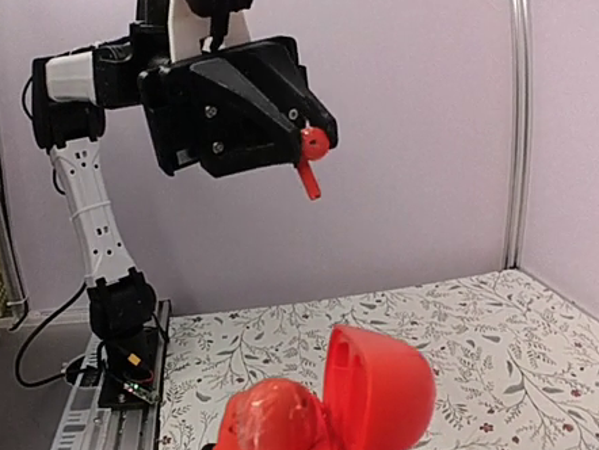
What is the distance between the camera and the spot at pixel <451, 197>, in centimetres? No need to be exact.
90 centimetres
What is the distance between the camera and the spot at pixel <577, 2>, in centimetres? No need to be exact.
65 centimetres
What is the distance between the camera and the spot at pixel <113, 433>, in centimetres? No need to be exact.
49 centimetres
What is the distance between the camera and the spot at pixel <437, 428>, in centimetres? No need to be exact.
49 centimetres
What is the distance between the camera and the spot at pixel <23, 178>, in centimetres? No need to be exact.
71 centimetres
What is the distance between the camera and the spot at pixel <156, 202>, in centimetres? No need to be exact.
78 centimetres
